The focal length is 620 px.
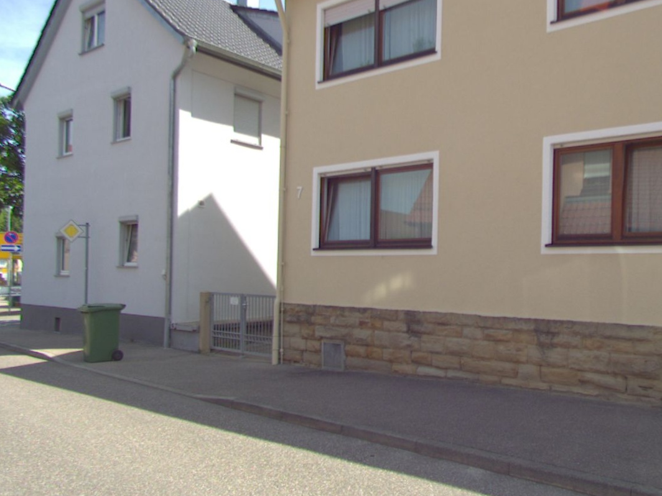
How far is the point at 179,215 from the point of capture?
14.0 meters

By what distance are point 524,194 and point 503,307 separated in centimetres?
149

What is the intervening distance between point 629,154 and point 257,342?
31.2 ft

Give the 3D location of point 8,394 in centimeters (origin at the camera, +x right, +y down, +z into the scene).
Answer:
(-450, 201, 938)

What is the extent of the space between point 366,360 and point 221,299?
169 inches

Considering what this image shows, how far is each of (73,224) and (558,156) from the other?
13.5m

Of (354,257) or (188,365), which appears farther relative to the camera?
(188,365)

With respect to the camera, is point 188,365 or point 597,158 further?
point 188,365

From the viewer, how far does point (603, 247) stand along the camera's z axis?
7219 millimetres

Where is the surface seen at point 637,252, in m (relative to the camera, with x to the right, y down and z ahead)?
(3.56, 0.04, 6.82)

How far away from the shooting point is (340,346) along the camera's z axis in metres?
10.1

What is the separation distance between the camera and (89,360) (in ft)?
39.7

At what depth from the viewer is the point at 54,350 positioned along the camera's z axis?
1488cm

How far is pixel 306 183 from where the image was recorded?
11.0m

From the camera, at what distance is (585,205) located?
780 cm

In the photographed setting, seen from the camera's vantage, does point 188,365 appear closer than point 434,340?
No

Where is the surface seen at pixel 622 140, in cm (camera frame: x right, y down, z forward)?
(349, -126, 708)

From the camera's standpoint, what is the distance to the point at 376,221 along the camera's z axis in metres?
9.96

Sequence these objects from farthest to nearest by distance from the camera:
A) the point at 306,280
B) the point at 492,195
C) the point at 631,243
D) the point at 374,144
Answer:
the point at 306,280
the point at 374,144
the point at 492,195
the point at 631,243

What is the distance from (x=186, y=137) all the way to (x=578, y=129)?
30.4ft

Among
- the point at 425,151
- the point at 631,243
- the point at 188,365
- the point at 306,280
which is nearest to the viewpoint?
the point at 631,243

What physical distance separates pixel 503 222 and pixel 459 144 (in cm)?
134

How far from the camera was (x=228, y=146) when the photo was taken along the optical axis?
15133mm
